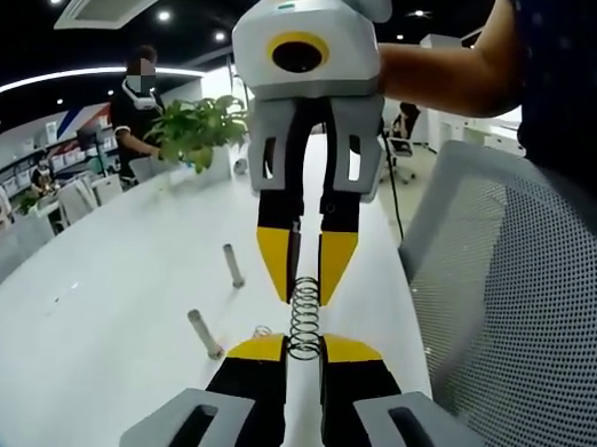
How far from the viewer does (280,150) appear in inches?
5.48

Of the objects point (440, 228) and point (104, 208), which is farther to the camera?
point (104, 208)

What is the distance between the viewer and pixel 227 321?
0.795ft

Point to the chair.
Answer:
[518, 318]

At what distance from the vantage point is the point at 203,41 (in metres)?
3.209

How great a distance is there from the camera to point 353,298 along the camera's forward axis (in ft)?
0.833

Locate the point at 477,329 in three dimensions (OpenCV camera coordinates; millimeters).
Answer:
(169, 102, 167)

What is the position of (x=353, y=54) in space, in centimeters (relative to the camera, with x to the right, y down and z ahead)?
(2.5, -7.9, 9.1)

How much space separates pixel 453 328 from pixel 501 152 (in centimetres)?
18.8

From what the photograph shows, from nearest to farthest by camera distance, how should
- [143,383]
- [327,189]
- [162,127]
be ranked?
1. [327,189]
2. [143,383]
3. [162,127]

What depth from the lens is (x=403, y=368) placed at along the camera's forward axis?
0.540 ft

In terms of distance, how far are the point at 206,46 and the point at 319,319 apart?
4.951 m

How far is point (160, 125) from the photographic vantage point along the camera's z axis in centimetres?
67.8

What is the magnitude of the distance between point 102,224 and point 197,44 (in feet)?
14.191

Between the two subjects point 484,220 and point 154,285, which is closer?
point 484,220

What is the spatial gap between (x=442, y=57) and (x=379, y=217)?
0.959 feet

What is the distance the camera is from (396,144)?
3030 mm

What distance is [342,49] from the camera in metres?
0.088
